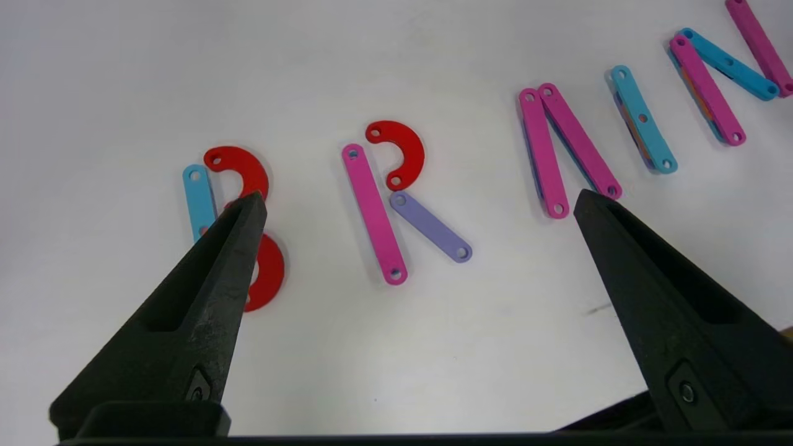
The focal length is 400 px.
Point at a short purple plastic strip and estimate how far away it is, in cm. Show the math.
Pixel: (409, 208)
Opposite edges: (391, 194), (469, 259)
Size in pixels = √((469 − 391)² + (259 − 194)²) = 102 px
Actual size ≈ 8.9 cm
Depth = focal length × actual size / size in pixels = 400 × 8.9 / 102 = 34.9 cm
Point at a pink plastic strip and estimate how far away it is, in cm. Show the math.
Pixel: (359, 172)
Opposite edges: (350, 144), (398, 284)
Size in pixels = √((398 − 350)² + (284 − 144)²) = 148 px
Actual size ≈ 13.2 cm
Depth = focal length × actual size / size in pixels = 400 × 13.2 / 148 = 35.7 cm
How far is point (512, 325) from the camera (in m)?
0.339
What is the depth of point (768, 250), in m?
0.369
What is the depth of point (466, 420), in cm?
31.8
